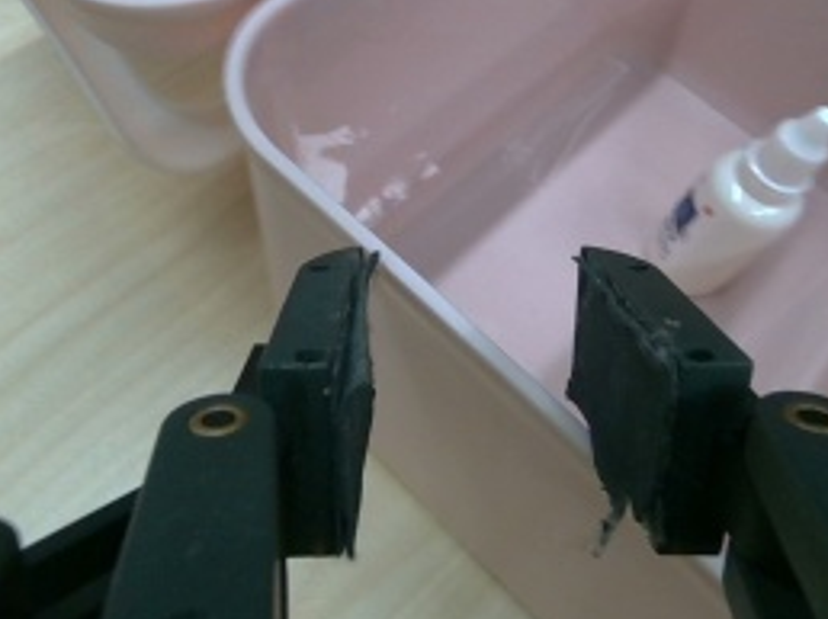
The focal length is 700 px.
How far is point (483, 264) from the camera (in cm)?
24.7
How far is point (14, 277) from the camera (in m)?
0.228
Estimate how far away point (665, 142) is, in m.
0.284
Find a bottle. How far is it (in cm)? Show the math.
Position in the image: (739, 206)
Opposite edges: (718, 160), (789, 230)
Span in the image = √((789 - 718)² + (230 - 160)²) = 100 px
Physical span ≈ 3.0 cm
Distance = focal length · physical span / span in the image = 700 · 3.0 / 100 = 21.0 cm
